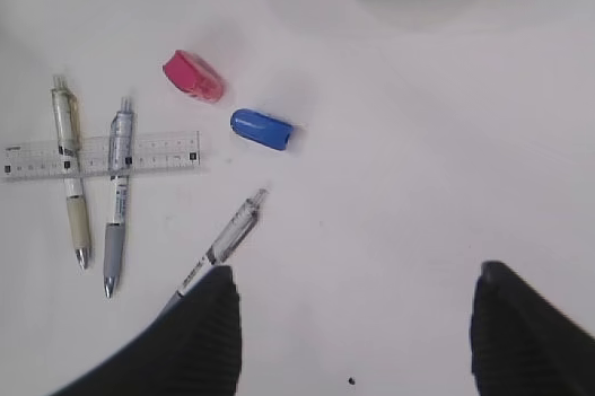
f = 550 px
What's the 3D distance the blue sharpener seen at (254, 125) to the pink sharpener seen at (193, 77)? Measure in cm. 5 cm
